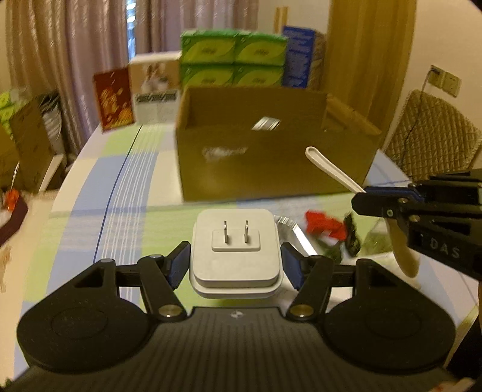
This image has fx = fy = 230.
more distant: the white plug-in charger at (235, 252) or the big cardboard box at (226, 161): big cardboard box
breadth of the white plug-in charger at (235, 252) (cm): 5.5
